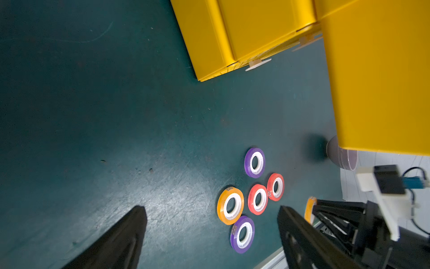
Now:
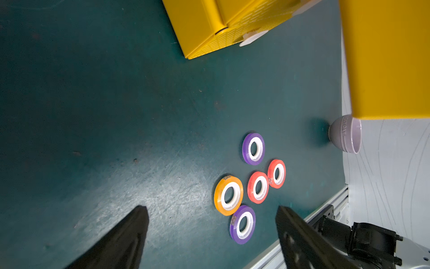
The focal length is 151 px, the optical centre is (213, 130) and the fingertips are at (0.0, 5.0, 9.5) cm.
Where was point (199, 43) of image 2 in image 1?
[212, 71]
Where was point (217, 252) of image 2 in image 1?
[217, 260]
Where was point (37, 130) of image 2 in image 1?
[74, 141]
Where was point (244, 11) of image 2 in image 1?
[254, 53]
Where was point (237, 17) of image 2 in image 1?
[247, 56]
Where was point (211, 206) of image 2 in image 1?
[214, 214]
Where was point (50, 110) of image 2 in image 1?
[86, 125]
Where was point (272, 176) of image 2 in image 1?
[271, 189]
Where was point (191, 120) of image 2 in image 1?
[200, 135]
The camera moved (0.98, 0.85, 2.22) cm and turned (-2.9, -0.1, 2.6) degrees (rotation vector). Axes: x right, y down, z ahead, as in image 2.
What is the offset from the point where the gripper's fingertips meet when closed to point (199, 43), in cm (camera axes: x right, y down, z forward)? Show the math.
Same point in image 1: (212, 71)
Lens distortion: small
Corrected for the turn = (212, 71) rotated by (2.9, 0.1, -2.6) degrees = (209, 62)
Parallax in y = 62 - 43 = 19 px
Pixels from centre = 62 - 130 = -68 px
Depth = (focal length * move down - pixels from centre * move ahead) / parallax = (151 * 0.85 - (-68) * 2.22) / 19 = (128.35 - (-150.96)) / 19 = 279.31 / 19 = 14.7 cm
Right of the camera ~ -1.4 cm
Down from the camera ~ -8.0 cm
From the fingertips = (right, down, depth) - fingertips = (-1.4, -8.0, 14.7) - (0.0, 5.0, 9.5) = (-1.4, -13.0, 5.2) cm
Would the fingertips close on that exact spot? no
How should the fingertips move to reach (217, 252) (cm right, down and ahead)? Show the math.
Same point in image 1: (217, 260)
Lens distortion: small
Corrected for the turn = (217, 260) rotated by (2.9, 0.1, -2.6) degrees = (223, 247)
Parallax in x = 223 - 217 = 6 px, too small to triangulate
Depth by eye ~ 21.9 cm
Right of the camera ~ 0.5 cm
Down from the camera ~ 16.7 cm
From the fingertips = (right, down, depth) - fingertips = (0.5, 16.7, 21.9) - (0.0, 5.0, 9.5) = (0.5, 11.7, 12.4) cm
Would the fingertips close on that exact spot? no
